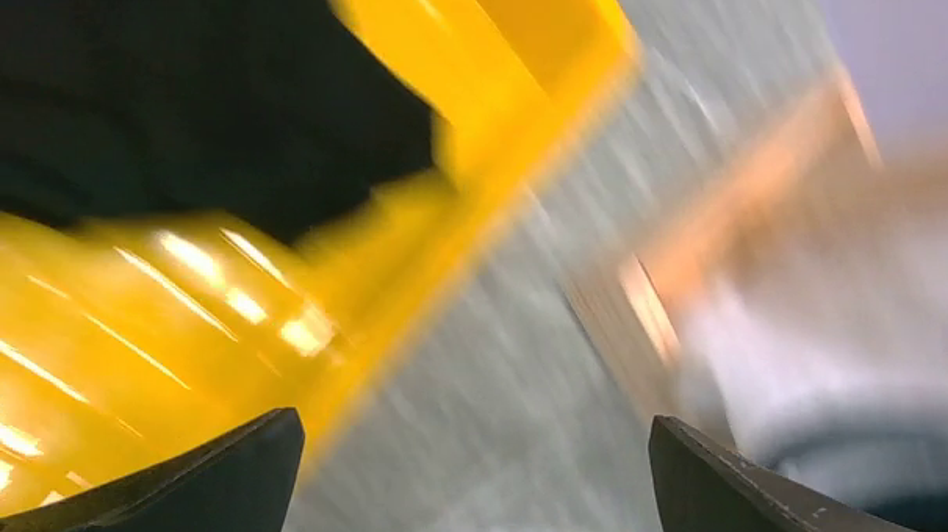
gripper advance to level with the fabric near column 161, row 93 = 14.3 cm.
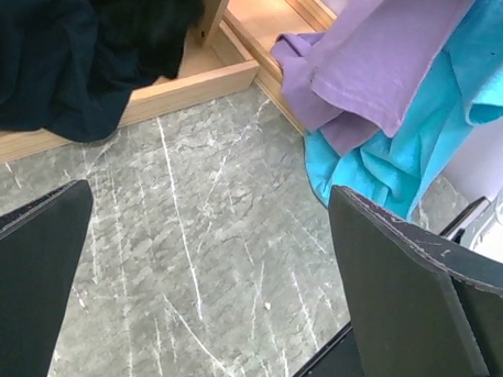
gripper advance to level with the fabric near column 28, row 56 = 24.5 cm.
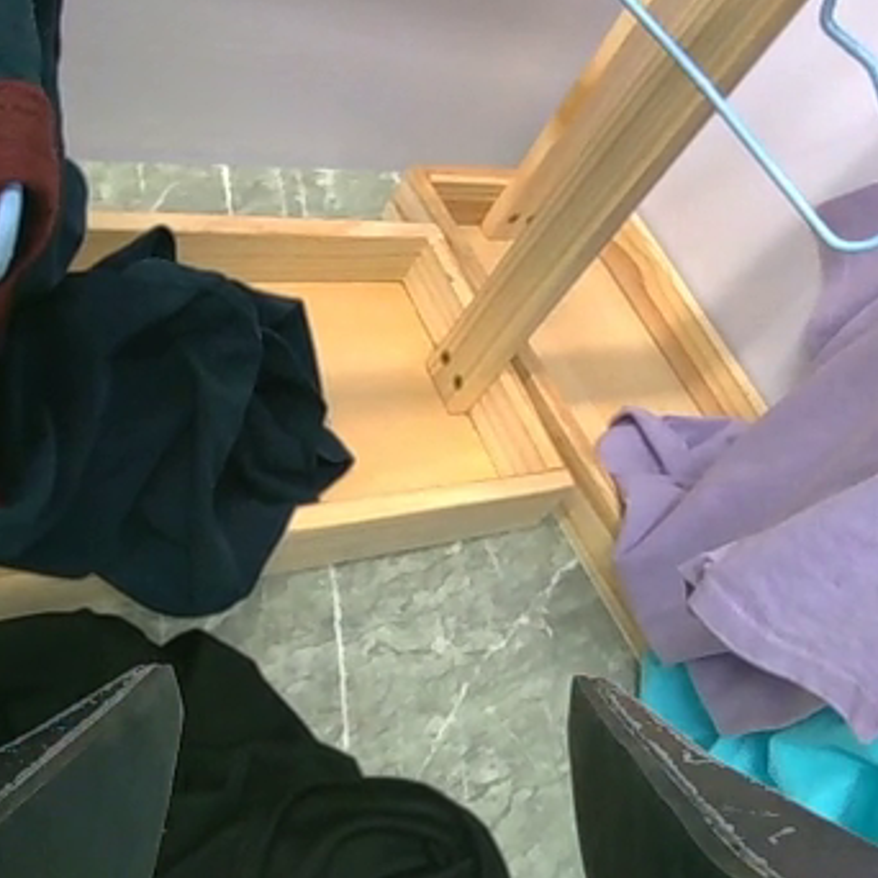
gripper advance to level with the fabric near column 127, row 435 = 24.4 cm.
